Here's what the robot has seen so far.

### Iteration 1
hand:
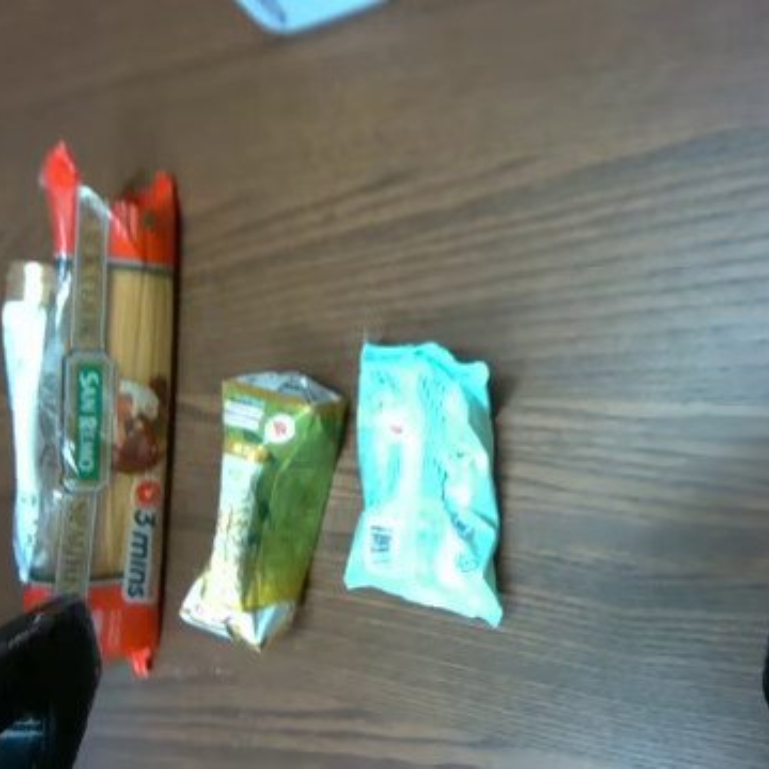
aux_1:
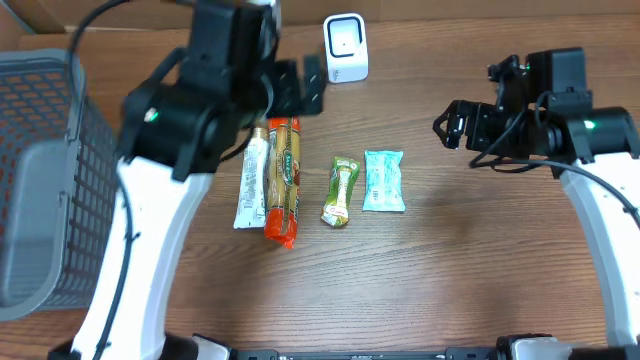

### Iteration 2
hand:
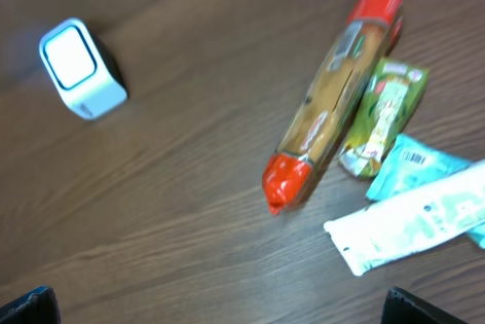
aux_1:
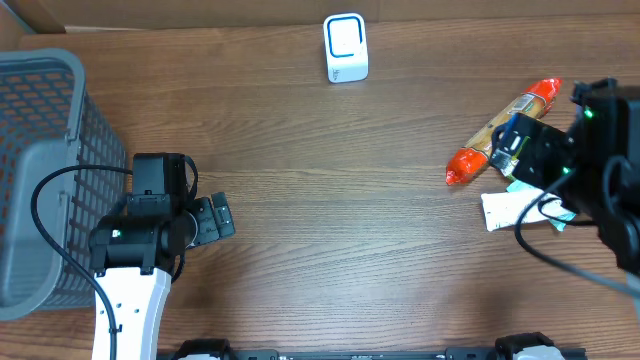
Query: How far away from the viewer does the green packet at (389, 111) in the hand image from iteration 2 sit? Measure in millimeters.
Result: Depth: 361 mm.
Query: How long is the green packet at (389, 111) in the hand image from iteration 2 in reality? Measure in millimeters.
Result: I make the green packet at (389, 111) in the hand image from iteration 2 about 140 mm.
